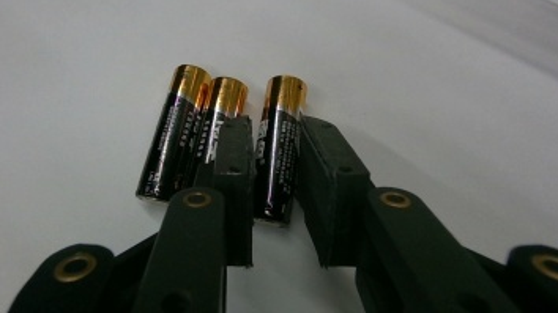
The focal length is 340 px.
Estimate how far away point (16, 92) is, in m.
0.147
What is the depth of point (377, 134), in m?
0.119
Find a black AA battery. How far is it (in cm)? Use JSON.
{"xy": [276, 150], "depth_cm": 9.2}
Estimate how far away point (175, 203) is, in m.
0.068
